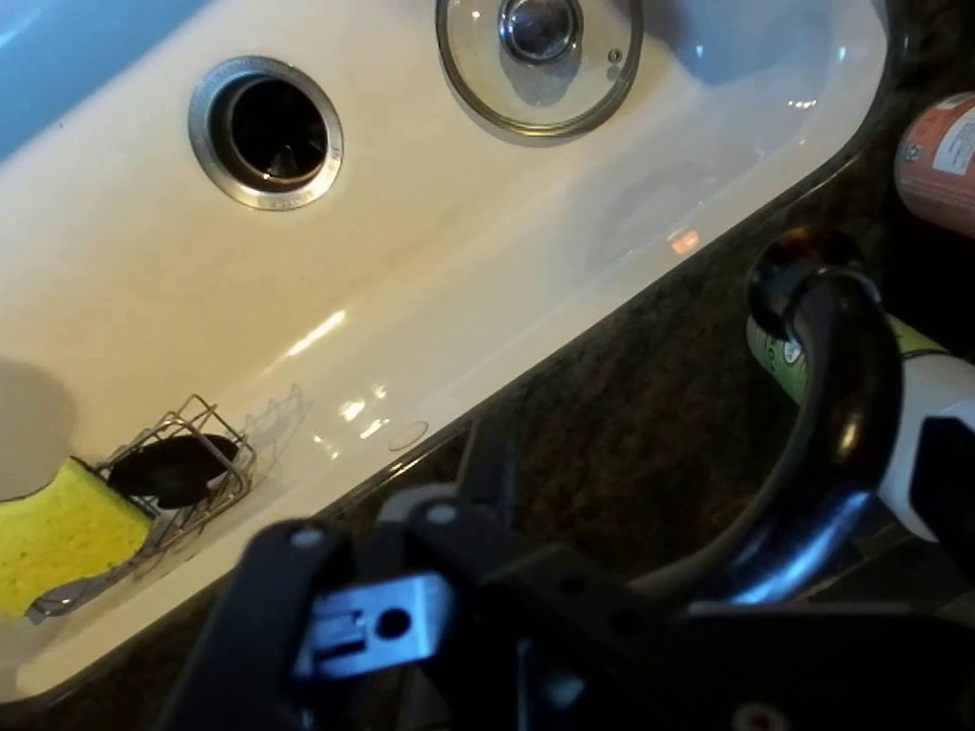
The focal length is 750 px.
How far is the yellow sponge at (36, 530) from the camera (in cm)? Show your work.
True size ~ 6.6 cm
Edge pixels: (19, 499), (66, 582)
Size in the image = sqrt((66 - 19)**2 + (582 - 499)**2) = 95 px
Depth = focal length * true size / size in the image = 750 * 6.6 / 95 = 52.1 cm
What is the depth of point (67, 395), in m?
0.62
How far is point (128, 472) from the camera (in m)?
0.51
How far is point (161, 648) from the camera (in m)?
0.47
